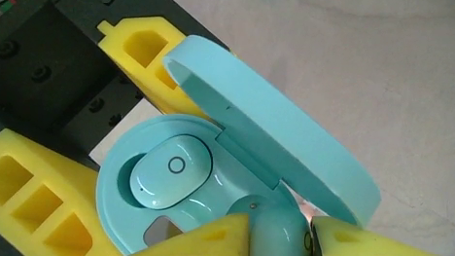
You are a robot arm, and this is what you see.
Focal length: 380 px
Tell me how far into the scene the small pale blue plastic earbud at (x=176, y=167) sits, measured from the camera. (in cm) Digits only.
9.4
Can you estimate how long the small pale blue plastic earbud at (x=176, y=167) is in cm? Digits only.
2.2
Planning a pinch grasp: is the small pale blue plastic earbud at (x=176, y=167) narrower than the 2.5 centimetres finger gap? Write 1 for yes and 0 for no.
1
